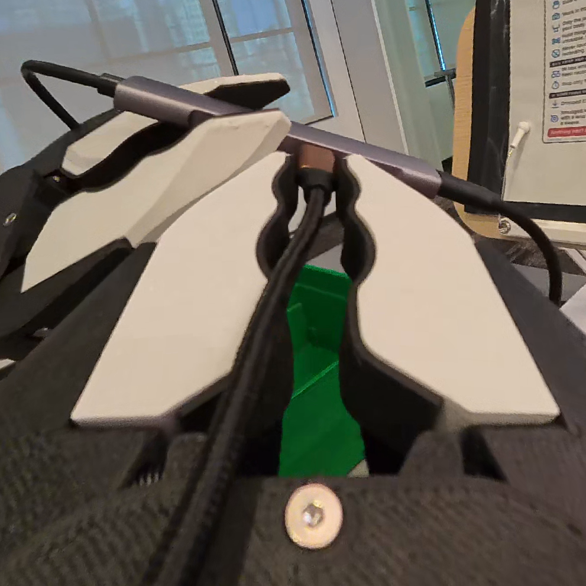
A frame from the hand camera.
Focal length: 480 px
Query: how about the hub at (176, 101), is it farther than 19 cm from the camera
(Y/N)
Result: N
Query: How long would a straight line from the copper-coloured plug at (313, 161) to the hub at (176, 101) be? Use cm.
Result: 4.6 cm
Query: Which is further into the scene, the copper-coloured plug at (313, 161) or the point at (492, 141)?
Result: The point at (492, 141)
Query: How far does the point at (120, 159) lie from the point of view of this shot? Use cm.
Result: 16.7 cm
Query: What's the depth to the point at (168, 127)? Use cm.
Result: 15.9 cm
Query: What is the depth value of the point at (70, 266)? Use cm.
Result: 14.1 cm
